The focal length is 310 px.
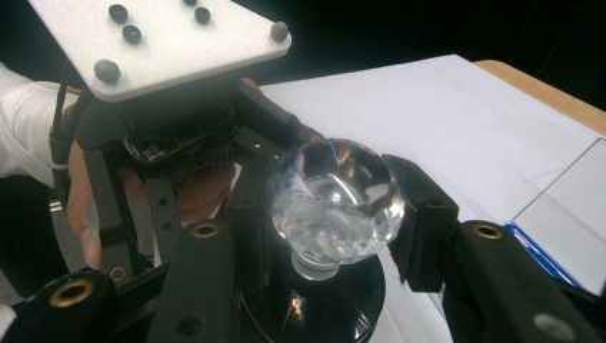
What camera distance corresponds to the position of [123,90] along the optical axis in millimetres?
81

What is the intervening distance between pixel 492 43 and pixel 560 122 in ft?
3.625

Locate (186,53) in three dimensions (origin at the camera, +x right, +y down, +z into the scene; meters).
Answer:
(-0.033, -0.034, 0.088)

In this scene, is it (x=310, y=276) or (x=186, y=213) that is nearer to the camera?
(x=310, y=276)

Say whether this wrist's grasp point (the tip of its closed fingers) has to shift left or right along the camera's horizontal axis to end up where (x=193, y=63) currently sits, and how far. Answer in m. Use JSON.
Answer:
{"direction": "left", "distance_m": 0.040}

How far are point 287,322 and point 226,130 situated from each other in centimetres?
8.5

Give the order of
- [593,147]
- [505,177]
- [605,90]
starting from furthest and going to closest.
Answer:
1. [605,90]
2. [593,147]
3. [505,177]

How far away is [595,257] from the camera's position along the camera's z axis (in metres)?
0.240

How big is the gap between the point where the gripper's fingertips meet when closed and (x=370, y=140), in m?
0.250

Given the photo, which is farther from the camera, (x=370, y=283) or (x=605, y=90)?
(x=605, y=90)

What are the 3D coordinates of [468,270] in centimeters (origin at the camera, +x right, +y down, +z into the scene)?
(3.3, 2.0, 6.2)

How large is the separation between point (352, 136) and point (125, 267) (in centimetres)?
28.3

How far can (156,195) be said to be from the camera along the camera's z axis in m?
0.125

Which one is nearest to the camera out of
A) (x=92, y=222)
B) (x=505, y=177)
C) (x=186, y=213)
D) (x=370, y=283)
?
(x=370, y=283)

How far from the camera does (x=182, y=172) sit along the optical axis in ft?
0.451

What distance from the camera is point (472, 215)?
272 mm

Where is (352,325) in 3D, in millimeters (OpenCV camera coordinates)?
(16, 48, 97)

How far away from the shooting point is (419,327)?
7.93 inches

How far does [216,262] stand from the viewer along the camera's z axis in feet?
0.201

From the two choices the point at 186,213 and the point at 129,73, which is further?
the point at 186,213

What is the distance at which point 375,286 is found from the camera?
105 millimetres

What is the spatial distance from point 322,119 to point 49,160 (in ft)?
0.885

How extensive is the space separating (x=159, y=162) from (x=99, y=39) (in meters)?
0.056

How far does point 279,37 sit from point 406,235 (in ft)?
0.229

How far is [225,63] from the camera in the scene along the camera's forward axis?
3.61 inches

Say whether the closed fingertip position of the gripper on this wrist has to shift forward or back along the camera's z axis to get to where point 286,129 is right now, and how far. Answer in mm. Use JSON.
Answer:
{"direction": "forward", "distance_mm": 41}

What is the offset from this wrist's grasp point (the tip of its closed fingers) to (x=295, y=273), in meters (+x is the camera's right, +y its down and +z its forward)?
(-0.011, 0.026, -0.015)
